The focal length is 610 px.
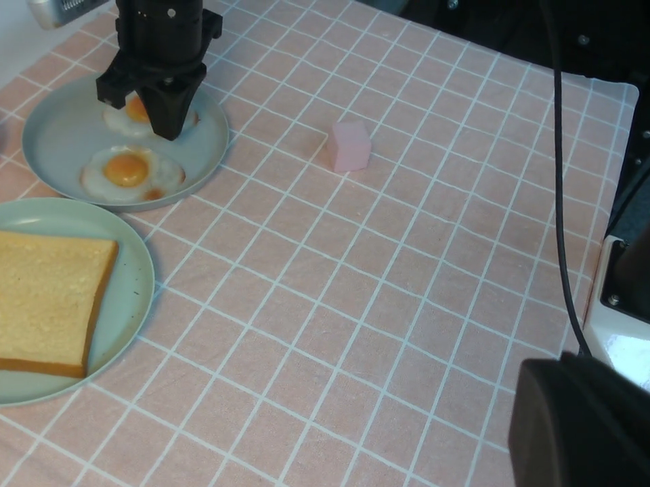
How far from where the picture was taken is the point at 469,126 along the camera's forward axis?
721mm

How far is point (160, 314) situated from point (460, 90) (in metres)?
0.47

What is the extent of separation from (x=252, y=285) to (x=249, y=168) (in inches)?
5.81

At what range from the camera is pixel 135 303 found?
0.50m

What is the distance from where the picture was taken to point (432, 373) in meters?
0.51

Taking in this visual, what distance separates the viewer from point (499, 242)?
61.0 centimetres

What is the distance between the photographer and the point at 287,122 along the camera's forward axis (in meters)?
0.68

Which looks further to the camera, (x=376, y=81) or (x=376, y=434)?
(x=376, y=81)

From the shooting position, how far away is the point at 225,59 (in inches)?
29.10

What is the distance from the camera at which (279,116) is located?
0.69 m

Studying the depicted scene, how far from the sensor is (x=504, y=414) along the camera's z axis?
0.49 meters

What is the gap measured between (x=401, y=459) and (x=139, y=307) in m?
0.24

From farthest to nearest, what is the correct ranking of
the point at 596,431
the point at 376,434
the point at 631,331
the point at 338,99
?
the point at 338,99
the point at 631,331
the point at 376,434
the point at 596,431

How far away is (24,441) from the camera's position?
42.5 cm

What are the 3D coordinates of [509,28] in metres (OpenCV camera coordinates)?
(0.282, -0.329, 0.944)

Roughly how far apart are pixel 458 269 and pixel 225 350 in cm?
23.4

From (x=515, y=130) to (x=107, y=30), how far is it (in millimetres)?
501

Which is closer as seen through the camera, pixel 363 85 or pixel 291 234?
pixel 291 234

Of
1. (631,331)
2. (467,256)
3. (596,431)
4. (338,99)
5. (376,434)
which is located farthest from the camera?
(338,99)

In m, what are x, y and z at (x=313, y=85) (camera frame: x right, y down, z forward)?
(-0.013, -0.189, 0.733)

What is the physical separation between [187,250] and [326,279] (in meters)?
0.13

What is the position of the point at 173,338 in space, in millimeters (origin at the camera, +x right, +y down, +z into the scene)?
(-122, 77, 492)

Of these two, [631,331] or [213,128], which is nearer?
[631,331]
